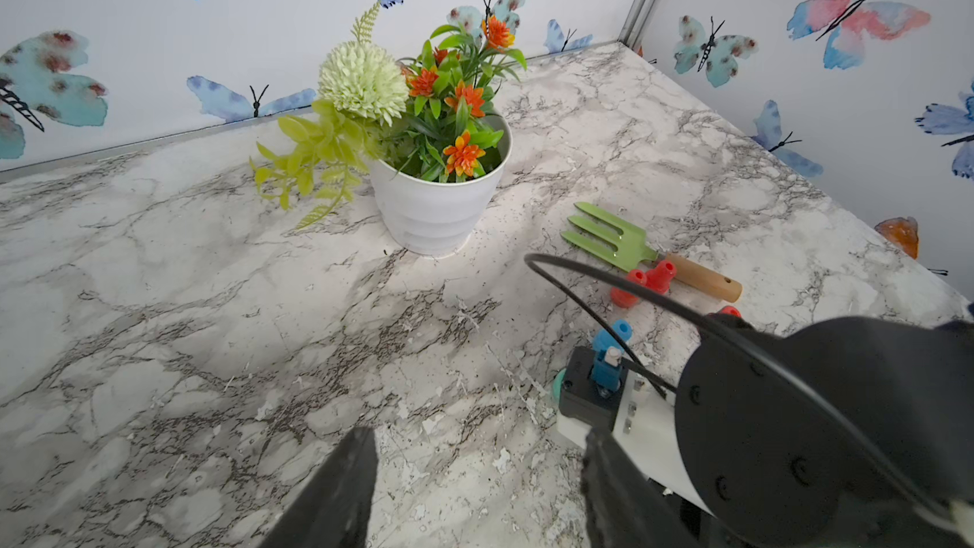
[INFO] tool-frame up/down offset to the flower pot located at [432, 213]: down by 52 millimetres
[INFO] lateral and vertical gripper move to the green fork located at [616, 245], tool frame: right by 161 millimetres and down by 132 millimetres
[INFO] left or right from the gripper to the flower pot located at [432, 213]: left
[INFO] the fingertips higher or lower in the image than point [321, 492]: higher
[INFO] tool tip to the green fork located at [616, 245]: 380 millimetres
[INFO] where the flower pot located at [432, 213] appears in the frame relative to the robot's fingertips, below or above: above
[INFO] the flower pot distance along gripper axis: 229 millimetres
